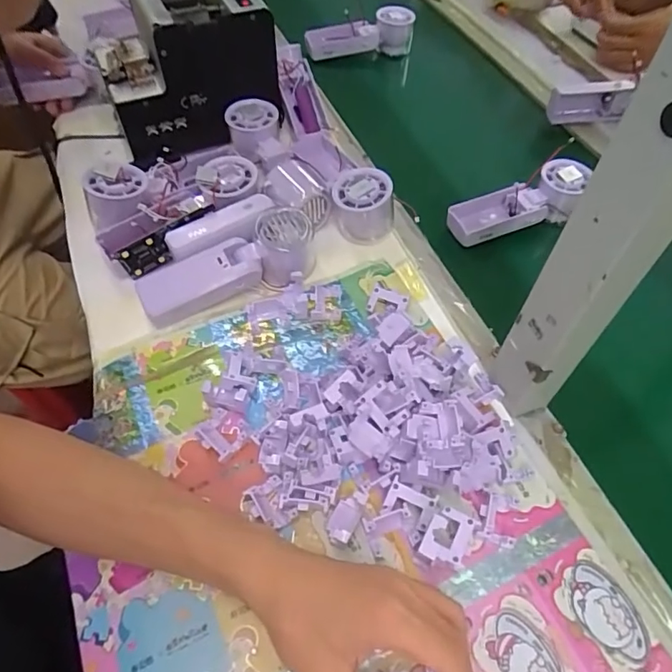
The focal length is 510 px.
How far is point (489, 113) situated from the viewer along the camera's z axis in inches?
31.31

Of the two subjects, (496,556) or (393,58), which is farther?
(393,58)

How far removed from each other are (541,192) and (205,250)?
373 millimetres

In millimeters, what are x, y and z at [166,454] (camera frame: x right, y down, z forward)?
(-131, 91, 404)

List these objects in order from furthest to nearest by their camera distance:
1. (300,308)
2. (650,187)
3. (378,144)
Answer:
(378,144) > (300,308) > (650,187)

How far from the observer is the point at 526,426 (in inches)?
16.77

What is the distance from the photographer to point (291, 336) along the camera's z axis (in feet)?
1.536

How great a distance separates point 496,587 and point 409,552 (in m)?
0.062

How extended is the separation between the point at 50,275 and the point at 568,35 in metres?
0.892

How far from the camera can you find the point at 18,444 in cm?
34.4

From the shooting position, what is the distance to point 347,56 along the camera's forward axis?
789mm

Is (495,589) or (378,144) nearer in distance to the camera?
(495,589)

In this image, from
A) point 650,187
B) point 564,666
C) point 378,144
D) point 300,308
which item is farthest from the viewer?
point 378,144

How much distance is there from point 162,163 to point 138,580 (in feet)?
1.313

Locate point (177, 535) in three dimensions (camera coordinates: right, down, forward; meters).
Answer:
(-0.098, 0.124, 0.324)

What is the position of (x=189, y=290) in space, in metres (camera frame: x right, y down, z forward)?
(-0.135, -0.043, 0.477)

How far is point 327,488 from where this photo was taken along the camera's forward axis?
36.9 cm

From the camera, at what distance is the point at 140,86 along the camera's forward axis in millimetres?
566

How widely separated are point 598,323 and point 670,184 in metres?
0.112

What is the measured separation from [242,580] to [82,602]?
0.443ft

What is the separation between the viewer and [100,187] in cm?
49.7

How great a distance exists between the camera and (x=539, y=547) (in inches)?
14.36

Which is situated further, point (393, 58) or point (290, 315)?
point (393, 58)
